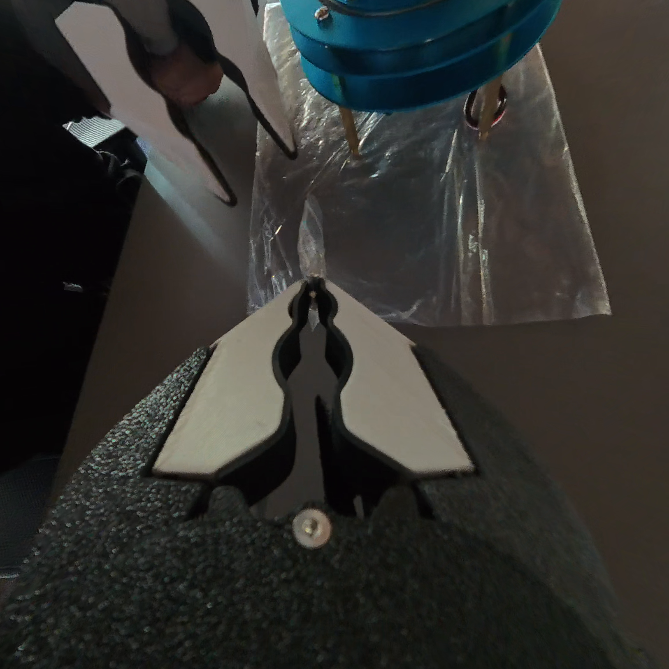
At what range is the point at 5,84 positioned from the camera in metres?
0.232

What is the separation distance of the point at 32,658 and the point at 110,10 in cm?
20.6

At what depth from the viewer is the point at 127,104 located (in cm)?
13.6

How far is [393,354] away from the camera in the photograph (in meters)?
0.094

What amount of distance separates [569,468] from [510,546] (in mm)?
104

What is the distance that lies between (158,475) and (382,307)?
0.424ft

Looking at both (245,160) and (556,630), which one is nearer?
(556,630)

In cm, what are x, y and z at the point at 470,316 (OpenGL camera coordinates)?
(6.3, 1.0, -16.0)

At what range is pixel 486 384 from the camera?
0.498 ft

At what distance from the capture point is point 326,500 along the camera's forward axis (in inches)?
6.11

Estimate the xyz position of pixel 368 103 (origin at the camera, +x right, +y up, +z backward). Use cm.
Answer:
(1.5, 10.6, -14.5)

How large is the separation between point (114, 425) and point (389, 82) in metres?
0.232

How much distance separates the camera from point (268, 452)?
6.9cm

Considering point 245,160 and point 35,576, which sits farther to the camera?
point 245,160

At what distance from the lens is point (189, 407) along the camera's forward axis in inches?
2.99

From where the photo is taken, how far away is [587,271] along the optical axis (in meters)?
0.153

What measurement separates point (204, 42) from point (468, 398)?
0.224 metres

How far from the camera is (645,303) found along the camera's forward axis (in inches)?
5.70

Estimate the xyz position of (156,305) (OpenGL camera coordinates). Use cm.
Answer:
(-11.7, 2.0, -20.9)

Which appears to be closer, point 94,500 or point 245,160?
point 94,500

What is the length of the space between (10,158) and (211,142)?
0.160m
